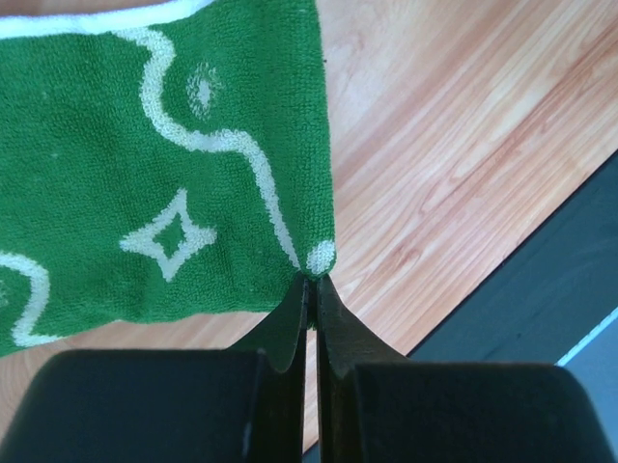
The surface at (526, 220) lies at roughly 236 mm from the camera.
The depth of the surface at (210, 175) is 156 mm.
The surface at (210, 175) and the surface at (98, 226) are 53 mm apart.
